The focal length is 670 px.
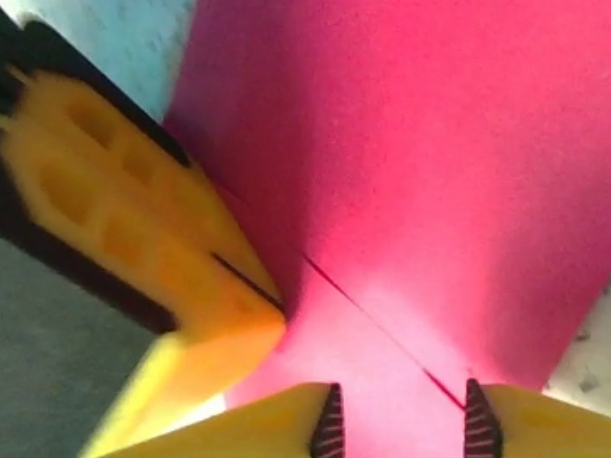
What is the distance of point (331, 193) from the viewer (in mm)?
122

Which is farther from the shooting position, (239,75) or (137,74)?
(137,74)

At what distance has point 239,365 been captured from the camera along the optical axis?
127 mm

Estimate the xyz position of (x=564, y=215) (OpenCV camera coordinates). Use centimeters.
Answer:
(3.8, -0.2, 9.4)

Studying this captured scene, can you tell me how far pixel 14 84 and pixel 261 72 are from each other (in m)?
0.043

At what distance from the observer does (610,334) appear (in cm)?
9.3

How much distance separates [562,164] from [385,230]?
3.4 centimetres

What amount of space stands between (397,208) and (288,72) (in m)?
0.033

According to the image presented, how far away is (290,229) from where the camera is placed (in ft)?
0.429

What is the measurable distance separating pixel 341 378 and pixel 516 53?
0.070m

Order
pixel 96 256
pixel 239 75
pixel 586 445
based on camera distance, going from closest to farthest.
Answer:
pixel 586 445 → pixel 96 256 → pixel 239 75

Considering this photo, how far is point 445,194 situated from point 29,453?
2.91 inches

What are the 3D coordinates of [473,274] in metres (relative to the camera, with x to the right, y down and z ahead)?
(0.027, 0.007, 0.106)

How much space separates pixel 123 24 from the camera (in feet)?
0.496

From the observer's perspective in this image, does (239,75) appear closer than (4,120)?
No

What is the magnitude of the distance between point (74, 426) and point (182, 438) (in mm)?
36

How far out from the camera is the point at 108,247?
0.331 feet

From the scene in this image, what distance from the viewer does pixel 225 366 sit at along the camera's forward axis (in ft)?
0.399

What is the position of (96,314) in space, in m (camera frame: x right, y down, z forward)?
(-0.027, 0.011, 0.094)

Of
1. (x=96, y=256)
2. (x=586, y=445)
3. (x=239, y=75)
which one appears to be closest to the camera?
(x=586, y=445)

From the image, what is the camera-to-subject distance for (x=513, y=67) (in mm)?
94

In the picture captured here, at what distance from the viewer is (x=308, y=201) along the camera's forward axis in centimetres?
12.6

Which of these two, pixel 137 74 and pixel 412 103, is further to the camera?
pixel 137 74
